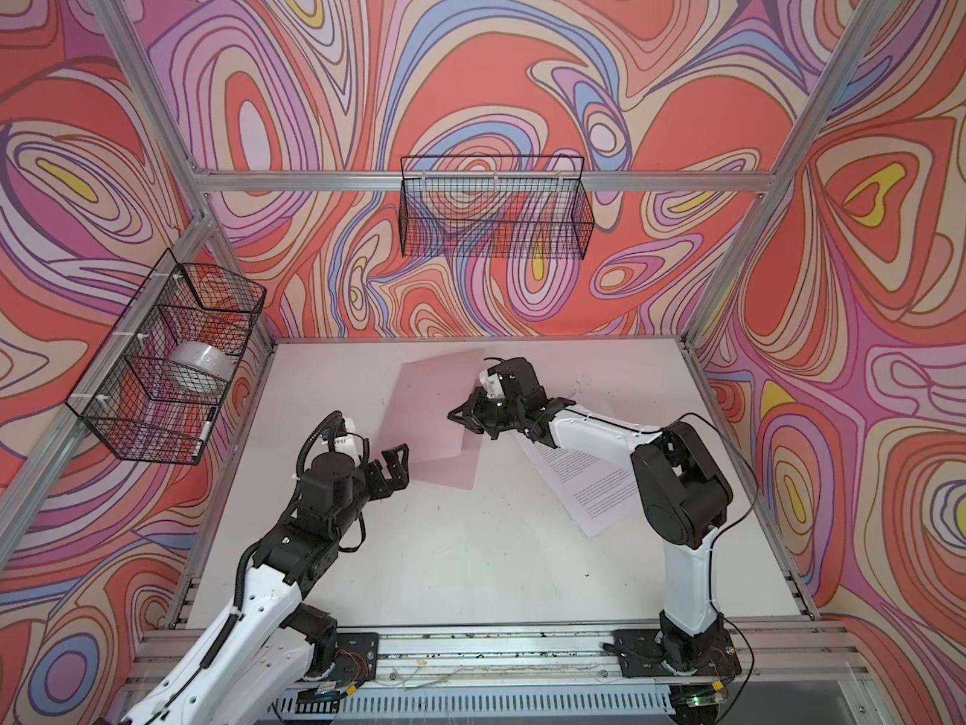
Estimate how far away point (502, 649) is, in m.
0.761
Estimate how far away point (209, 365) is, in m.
0.750
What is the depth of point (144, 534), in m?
0.782
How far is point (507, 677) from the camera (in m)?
0.734
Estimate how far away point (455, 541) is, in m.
0.884
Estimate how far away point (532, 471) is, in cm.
97.1
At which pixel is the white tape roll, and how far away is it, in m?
(192, 364), 0.720 m
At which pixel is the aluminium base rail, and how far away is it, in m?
(558, 670), 0.735 m
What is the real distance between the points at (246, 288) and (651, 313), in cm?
101.9
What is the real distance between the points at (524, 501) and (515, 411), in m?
0.254
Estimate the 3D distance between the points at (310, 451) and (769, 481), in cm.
97.3
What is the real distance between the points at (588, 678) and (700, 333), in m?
0.934
